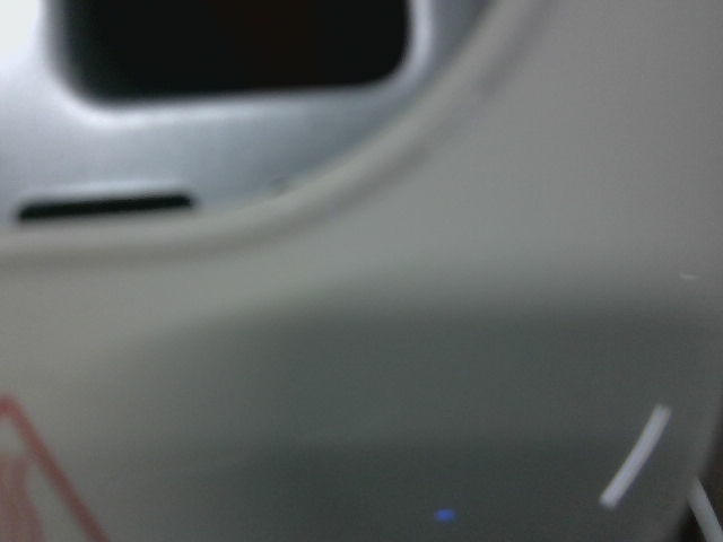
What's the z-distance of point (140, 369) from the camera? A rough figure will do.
16 centimetres

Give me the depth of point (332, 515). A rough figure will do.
11 centimetres

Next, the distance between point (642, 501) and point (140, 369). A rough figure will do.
17 centimetres

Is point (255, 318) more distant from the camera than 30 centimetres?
no

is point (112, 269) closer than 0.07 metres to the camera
no

